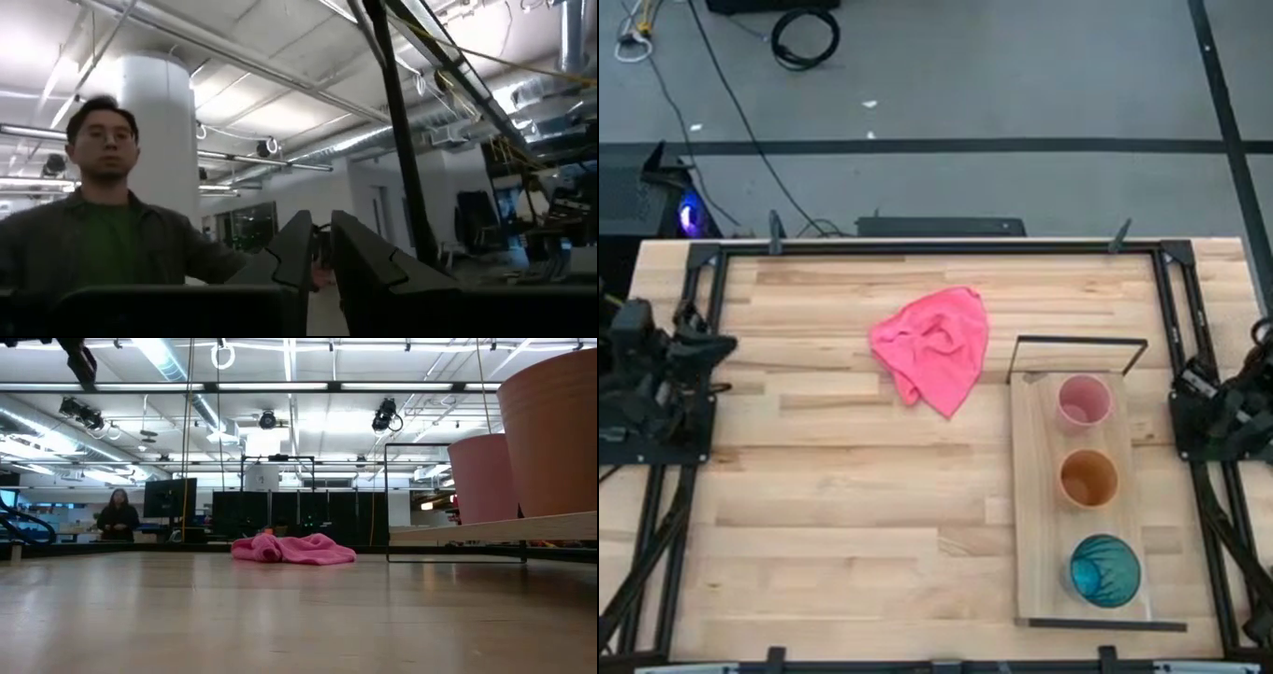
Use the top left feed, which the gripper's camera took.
What's the length of the vector from the spot at (252, 192) to the spot at (341, 121) (m)? 2.14 m
the depth at the spot at (341, 121) (m)? 5.10 m
What's the depth of the spot at (356, 104) in this frame (m)? 4.27 m
How far from the camera would you say the spot at (463, 220) is (m)? 5.41 m
Which of these is closer to the viewer: the spot at (344, 84) or the spot at (167, 172)? the spot at (167, 172)
Tell me the distance from the viewpoint to the spot at (235, 27). Give it in m. 2.83 m
What is the depth value of the spot at (252, 192) (m)? 5.84 m
What is the distance between the spot at (344, 84) and the spot at (463, 220), measured point to point (m)? 3.50 m
